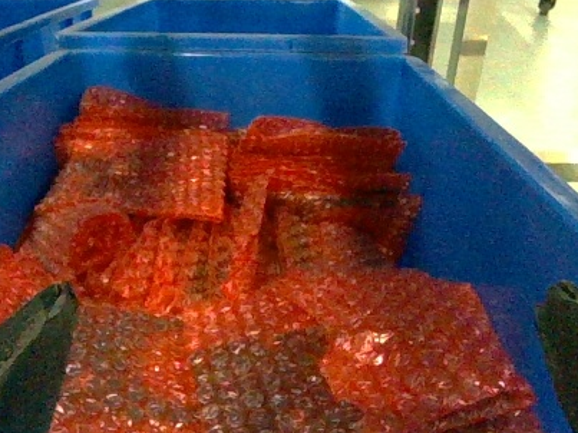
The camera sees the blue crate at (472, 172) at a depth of 351 millimeters.
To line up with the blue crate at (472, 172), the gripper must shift right.
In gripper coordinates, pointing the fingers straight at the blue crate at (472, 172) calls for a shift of 124 millimeters to the right and 108 millimeters down.
